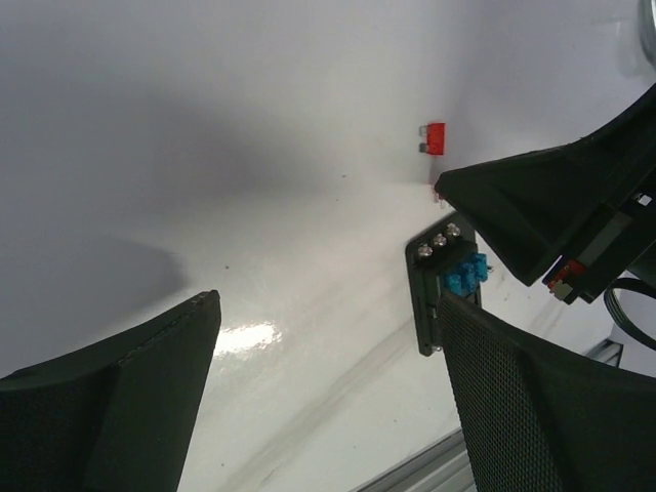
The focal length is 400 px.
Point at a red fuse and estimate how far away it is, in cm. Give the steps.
Position in the image: (434, 132)
Endpoints: (431, 155), (433, 123)
Span in the image = √((433 − 431)² + (155 − 123)²) = 32 px
Actual span ≈ 1.8 cm
Depth = focal length × actual span ÷ span in the image = 400 × 1.8 ÷ 32 = 22.5 cm
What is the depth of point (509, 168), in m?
0.199
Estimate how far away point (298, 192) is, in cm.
18.3
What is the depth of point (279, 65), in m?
0.164
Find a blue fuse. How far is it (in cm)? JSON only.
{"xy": [479, 258], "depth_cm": 25.0}
